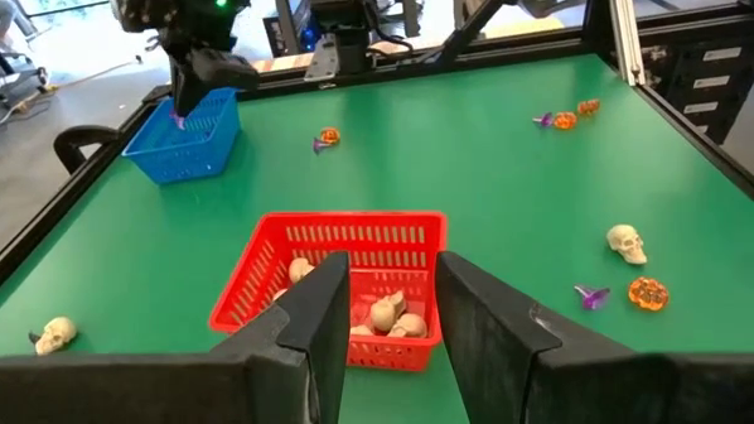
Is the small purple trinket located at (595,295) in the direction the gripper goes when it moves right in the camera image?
yes
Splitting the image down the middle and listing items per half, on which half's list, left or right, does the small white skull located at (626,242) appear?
right
